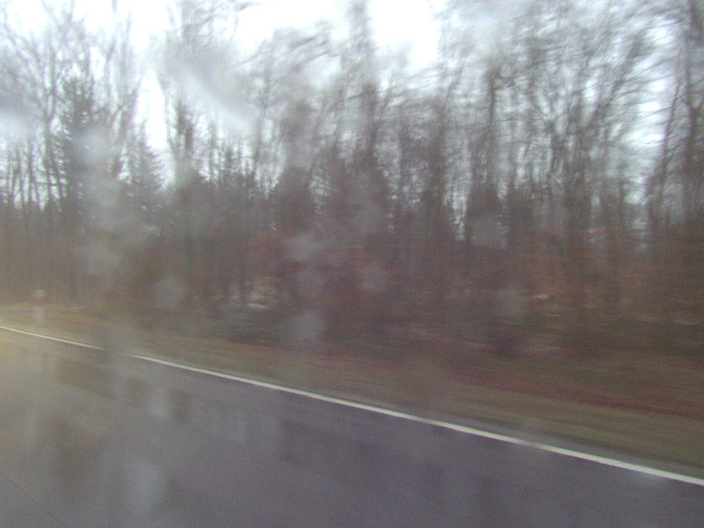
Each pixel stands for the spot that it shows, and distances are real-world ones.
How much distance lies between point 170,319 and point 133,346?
8096 millimetres

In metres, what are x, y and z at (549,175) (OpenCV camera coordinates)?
(4.86, -2.11, 12.62)

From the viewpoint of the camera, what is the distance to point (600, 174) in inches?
561

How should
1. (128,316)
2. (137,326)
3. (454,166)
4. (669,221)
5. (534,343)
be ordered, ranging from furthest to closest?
1. (128,316)
2. (137,326)
3. (534,343)
4. (669,221)
5. (454,166)

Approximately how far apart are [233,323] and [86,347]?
21.2ft

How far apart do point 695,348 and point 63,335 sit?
58.5 feet

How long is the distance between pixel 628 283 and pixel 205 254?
94.0 ft

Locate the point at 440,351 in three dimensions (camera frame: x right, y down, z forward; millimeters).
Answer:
(2479, 2382, 14266)

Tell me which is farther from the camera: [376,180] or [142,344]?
[376,180]

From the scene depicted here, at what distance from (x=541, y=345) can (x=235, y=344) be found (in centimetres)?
931

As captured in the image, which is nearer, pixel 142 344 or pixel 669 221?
pixel 142 344

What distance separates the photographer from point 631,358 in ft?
48.7

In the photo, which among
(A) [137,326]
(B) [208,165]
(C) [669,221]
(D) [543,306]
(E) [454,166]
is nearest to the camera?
(E) [454,166]

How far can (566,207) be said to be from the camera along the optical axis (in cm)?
1415

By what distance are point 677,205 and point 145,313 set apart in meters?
20.1

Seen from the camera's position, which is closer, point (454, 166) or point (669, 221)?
point (454, 166)

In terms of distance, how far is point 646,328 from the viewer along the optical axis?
1427cm

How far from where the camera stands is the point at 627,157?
1138 inches

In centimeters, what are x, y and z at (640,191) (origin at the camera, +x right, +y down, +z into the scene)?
(803, -197, 1431)

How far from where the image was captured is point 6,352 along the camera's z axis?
9792mm

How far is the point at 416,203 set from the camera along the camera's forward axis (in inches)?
558

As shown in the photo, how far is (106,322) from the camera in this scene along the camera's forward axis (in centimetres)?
2061

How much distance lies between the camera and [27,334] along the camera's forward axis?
1354 cm
